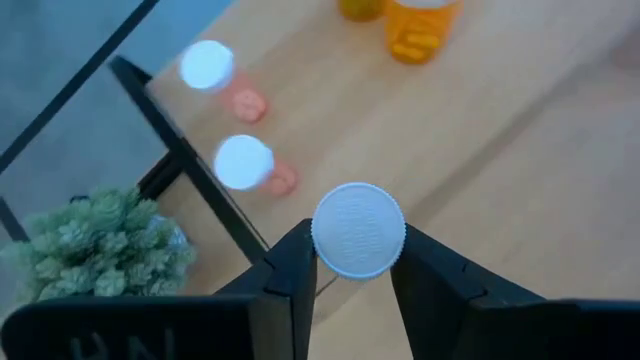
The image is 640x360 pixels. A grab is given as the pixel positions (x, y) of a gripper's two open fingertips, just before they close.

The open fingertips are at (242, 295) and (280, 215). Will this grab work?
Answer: No

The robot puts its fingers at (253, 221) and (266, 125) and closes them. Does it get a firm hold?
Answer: Yes

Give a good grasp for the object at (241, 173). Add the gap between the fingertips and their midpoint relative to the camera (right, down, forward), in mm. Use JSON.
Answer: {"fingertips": [[245, 211], [281, 134]], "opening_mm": 49, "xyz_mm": [-34, -6, 185]}

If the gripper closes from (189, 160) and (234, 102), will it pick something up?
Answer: No

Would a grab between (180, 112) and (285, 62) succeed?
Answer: Yes

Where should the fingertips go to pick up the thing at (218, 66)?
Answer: [[203, 118], [258, 57]]

